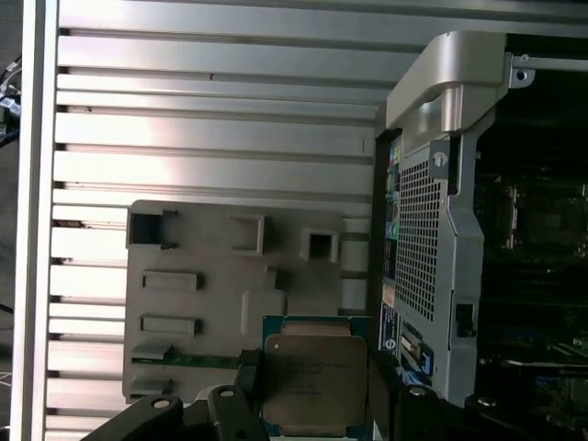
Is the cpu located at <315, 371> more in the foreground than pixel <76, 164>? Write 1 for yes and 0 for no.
1
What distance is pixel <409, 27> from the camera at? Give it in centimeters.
37.3 cm
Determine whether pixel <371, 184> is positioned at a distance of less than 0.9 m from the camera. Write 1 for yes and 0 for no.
1
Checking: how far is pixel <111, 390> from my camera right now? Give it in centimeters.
37.8 cm
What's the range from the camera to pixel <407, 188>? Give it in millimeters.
302 mm
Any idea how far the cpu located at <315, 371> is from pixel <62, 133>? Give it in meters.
0.369 m
